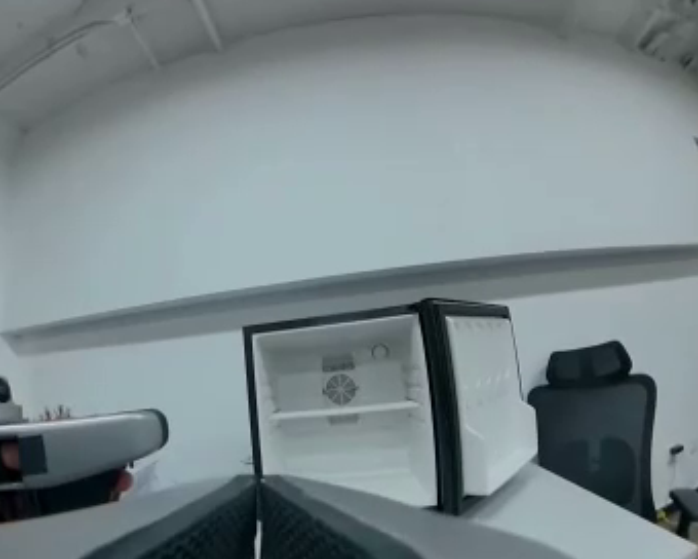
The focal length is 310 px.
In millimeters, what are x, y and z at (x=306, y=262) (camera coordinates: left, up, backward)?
(172, 75, -1309)

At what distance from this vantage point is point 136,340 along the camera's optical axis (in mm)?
1298

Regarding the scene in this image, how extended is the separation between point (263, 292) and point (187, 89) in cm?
138.7

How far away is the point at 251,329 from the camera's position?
701mm

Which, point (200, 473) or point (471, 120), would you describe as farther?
point (471, 120)

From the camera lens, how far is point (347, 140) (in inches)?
58.65

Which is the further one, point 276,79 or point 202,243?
point 276,79

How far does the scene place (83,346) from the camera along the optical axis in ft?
4.19

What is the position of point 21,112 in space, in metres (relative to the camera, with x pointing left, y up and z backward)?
(2.400, 1.497, -1.477)

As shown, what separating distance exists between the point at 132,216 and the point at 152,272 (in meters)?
0.37

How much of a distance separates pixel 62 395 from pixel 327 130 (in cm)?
206.1

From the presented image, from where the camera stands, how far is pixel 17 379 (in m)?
1.18

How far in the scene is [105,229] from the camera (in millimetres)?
1338

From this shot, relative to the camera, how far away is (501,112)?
1613 mm

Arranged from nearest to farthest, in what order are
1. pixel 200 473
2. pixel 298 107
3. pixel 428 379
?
pixel 428 379, pixel 200 473, pixel 298 107

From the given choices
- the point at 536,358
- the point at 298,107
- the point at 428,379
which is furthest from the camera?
the point at 298,107

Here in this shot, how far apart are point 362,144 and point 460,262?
2.274 feet

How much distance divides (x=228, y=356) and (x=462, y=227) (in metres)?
1.18

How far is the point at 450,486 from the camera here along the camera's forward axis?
0.57m

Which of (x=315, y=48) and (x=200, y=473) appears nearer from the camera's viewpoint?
(x=200, y=473)

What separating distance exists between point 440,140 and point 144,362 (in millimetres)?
1813

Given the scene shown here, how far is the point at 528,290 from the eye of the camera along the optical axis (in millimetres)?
1446

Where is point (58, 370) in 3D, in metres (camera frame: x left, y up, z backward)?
(1.650, -0.492, -1.226)
